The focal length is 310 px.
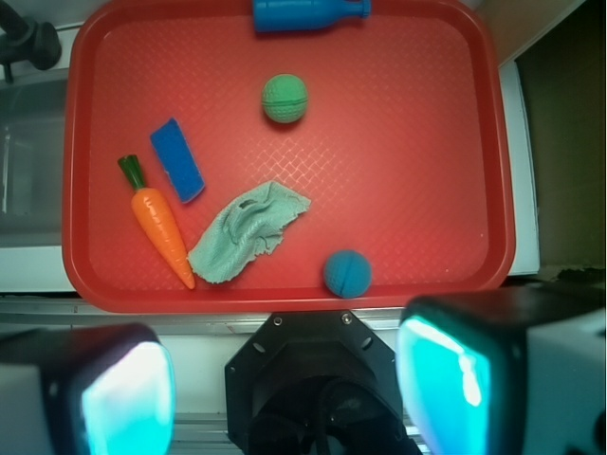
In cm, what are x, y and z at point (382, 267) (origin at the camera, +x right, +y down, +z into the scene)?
(8.8, 3.3, 29.0)

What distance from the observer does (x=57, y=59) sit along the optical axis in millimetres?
301

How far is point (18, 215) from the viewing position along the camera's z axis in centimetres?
29.9

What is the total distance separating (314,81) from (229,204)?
14.6 cm

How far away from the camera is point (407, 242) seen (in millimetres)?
293

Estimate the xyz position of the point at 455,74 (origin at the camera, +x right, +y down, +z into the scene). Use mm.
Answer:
(169, -159, 303)

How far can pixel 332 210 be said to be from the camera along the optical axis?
293 millimetres

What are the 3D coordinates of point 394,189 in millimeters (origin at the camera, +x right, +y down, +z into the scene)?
(100, -41, 295)

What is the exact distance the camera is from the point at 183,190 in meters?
0.287

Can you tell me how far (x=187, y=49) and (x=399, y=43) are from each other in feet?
0.698

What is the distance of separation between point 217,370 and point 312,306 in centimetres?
10.9

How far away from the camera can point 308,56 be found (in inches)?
11.88

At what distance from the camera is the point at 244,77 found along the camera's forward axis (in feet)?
0.982

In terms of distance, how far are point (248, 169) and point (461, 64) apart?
0.790 ft

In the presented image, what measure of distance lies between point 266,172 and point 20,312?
285mm

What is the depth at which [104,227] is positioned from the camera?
288 mm

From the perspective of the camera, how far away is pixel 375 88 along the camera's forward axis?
30.1cm

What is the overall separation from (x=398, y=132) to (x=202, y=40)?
8.41 inches
